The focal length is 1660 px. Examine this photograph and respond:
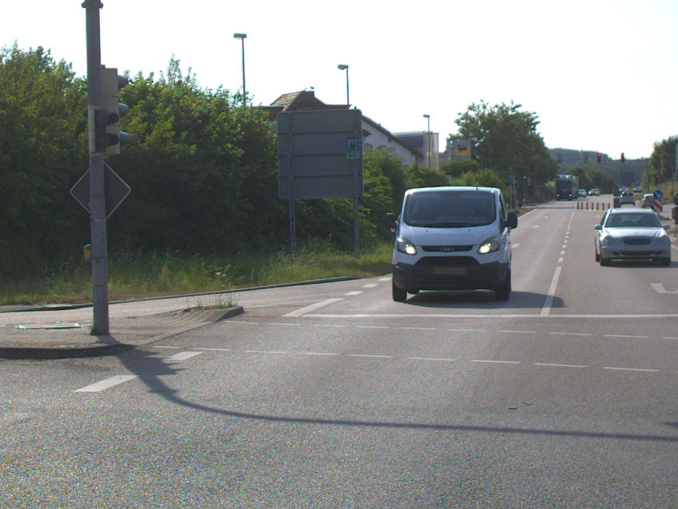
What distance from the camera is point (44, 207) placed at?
41600 mm

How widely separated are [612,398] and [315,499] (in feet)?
17.4

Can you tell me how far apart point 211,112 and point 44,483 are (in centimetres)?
3612

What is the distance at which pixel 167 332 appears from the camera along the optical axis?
69.6 ft

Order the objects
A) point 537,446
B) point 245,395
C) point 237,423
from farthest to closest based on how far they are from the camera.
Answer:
point 245,395
point 237,423
point 537,446

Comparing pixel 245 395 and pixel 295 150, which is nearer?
pixel 245 395

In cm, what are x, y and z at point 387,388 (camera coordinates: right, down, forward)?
(42, 116, 1456)

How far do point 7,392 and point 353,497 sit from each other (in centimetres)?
622

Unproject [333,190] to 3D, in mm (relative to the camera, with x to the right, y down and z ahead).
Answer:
(-158, -1838, 48169)

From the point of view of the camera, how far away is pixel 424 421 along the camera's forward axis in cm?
1221

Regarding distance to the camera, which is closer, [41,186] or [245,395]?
[245,395]

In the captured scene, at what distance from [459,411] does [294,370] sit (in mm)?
3595

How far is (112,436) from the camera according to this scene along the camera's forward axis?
11426mm

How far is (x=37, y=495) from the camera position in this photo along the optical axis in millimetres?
9111

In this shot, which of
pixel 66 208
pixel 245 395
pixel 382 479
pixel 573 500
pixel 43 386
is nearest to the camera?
pixel 573 500

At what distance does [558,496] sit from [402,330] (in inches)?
473

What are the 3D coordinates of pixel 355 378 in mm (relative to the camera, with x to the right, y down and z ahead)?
(154, 1133, 15301)

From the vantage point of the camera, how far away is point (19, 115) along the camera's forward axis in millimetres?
38287

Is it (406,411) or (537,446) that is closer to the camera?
(537,446)

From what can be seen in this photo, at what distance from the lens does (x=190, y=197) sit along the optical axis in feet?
150

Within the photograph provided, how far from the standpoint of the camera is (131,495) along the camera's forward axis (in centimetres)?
913

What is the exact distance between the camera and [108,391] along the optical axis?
47.4 ft

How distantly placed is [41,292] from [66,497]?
23.8 m
